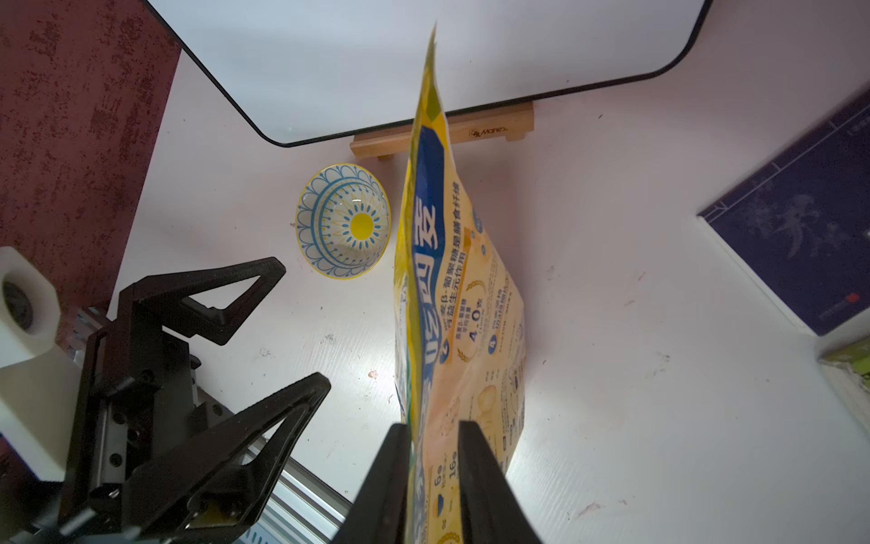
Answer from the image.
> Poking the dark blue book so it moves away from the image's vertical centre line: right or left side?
Left
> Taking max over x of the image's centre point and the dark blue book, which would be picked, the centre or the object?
The object
